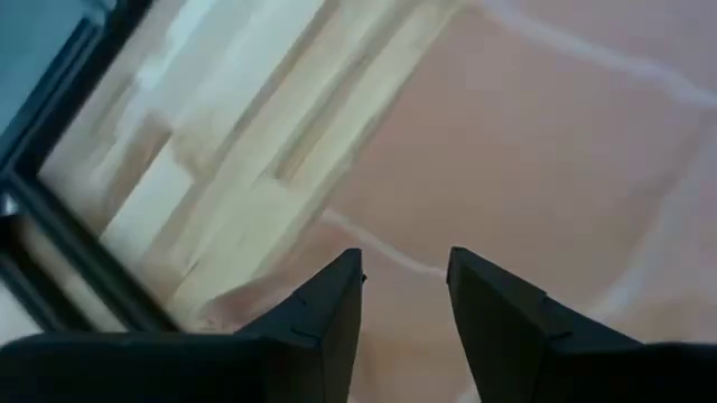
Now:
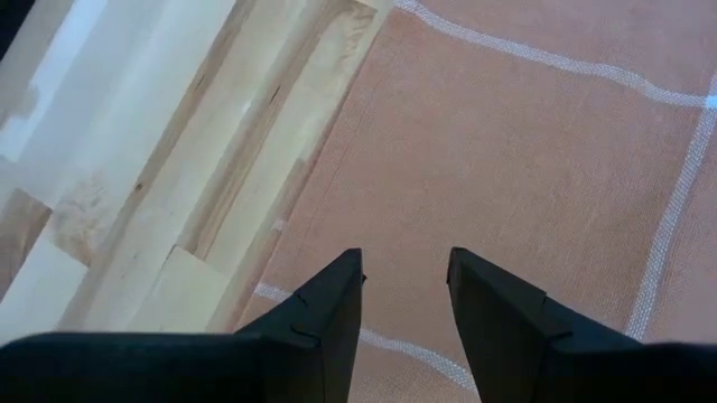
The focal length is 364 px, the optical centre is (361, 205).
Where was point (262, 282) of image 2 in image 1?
[329, 209]
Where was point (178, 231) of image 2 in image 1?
[268, 160]
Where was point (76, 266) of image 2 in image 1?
[186, 178]
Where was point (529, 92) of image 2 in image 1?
[576, 83]
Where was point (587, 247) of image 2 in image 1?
[604, 219]
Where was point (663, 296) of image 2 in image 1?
[663, 268]
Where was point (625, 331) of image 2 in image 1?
[624, 292]
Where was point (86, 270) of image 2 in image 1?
[193, 181]
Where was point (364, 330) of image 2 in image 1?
[405, 259]
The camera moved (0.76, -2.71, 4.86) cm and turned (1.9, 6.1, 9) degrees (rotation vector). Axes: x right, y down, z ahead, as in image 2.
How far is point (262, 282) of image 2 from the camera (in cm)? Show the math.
Match in image 1: (329, 209)
Lens distortion: small
With the camera's turn undone = (329, 209) rotated by (-1.9, -6.1, -9) degrees = (292, 229)
Parallax in y = 229 − 282 = -53 px
Pixels from centre = 229 − 205 = 24 px
Depth = (focal length × move down − pixels from centre × move ahead) / parallax = (364 × (-2.71) − 24 × 4.86) / (-53) = (-986.44 − 116.64) / (-53) = -1103.08 / (-53) = 20.8 cm
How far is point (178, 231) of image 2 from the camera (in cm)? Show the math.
Match in image 1: (268, 160)
Lens distortion: small
With the camera's turn undone = (268, 160) rotated by (-1.9, -6.1, -9) degrees = (221, 189)
Parallax in x = 221 − 178 = 43 px
Pixels from centre = 221 − 361 = -140 px
Depth = (focal length × move right − pixels from centre × move ahead) / parallax = (364 × 0.76 − (-140) × 4.86) / 43 = (276.64 − (-680.4)) / 43 = 957.04 / 43 = 22.3 cm
